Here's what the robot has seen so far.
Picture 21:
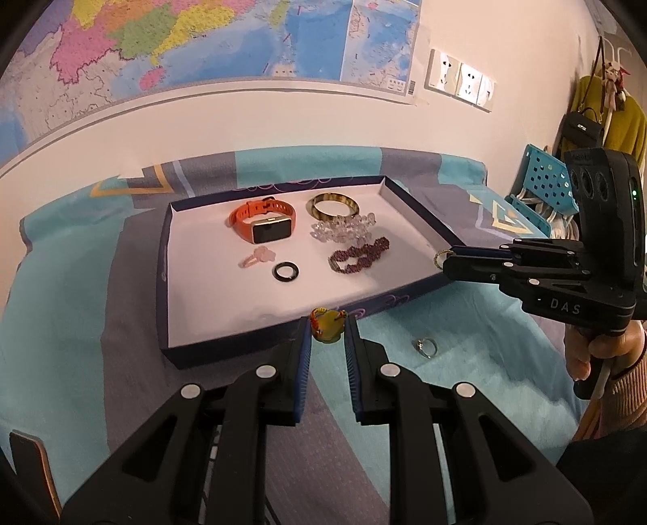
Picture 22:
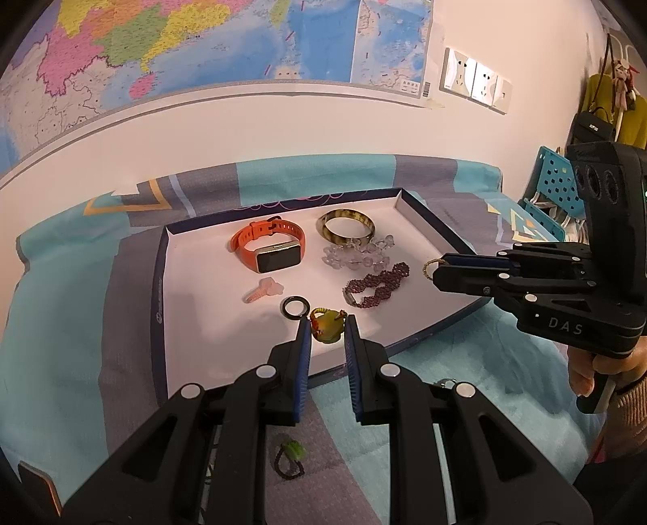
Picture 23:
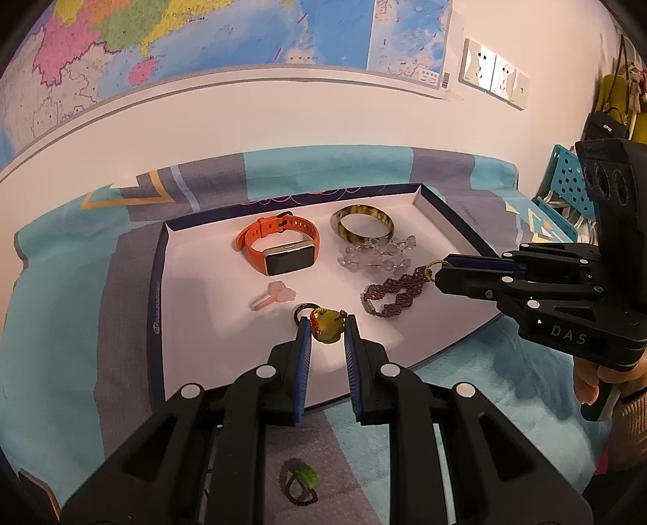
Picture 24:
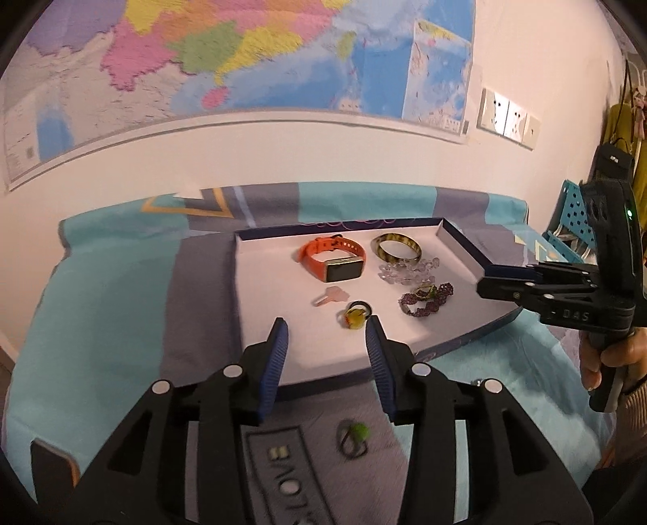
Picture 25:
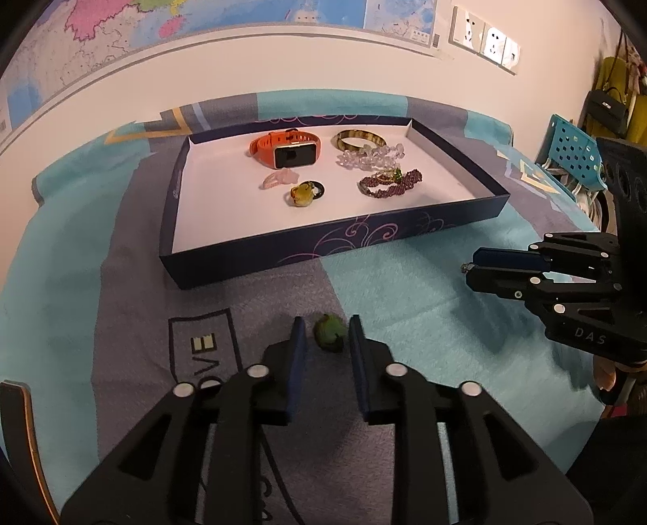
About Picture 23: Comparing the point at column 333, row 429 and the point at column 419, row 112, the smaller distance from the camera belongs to the point at column 333, row 429.
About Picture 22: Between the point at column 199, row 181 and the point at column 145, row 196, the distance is 7.9 centimetres.
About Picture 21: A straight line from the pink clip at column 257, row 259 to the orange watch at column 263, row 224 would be 3.4 centimetres long.
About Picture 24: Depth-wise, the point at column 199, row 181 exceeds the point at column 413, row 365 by 23.6 centimetres.
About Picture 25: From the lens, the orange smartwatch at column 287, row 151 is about 21.3 centimetres away.
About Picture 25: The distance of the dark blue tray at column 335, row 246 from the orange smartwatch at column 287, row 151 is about 11.5 centimetres.
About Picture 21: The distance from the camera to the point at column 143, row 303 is 17.3 centimetres.
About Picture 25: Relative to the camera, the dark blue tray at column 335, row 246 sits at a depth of 15.7 centimetres.
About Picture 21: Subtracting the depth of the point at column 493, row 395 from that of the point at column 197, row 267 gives 6.2 centimetres.
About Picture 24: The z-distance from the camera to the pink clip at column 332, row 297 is 23.6 centimetres.
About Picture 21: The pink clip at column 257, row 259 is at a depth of 22.9 centimetres.
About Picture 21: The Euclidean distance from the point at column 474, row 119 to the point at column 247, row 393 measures 66.5 centimetres.
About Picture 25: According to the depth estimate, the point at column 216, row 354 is 11.5 centimetres from the camera.
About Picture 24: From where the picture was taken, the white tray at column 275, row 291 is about 24.0 centimetres away.
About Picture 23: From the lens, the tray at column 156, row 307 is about 14.2 centimetres away.
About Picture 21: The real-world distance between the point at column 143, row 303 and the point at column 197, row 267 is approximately 6.4 centimetres.
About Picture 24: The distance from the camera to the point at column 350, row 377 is 15.6 centimetres.
